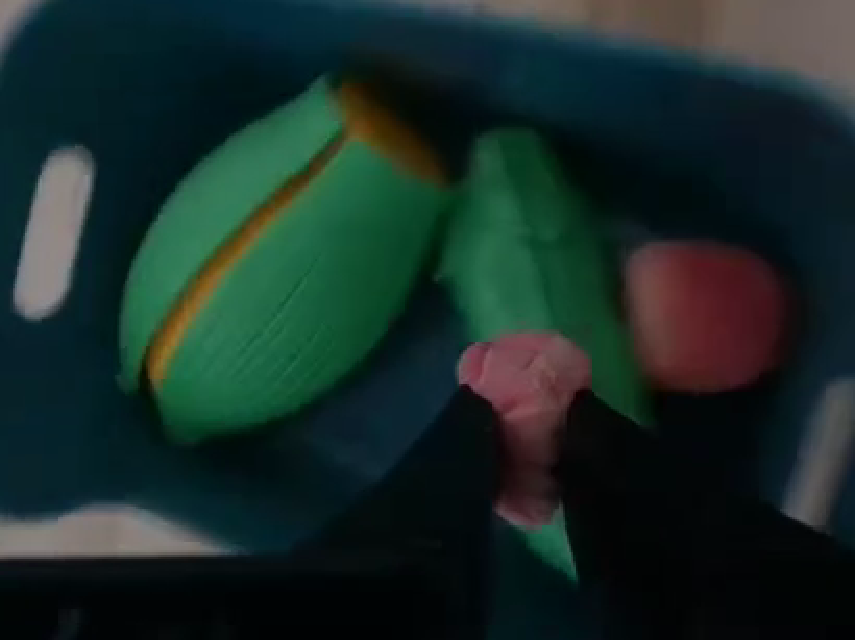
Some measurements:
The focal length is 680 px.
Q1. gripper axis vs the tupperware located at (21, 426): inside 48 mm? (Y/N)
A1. N

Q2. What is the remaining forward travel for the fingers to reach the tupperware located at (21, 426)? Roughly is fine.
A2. about 2 cm

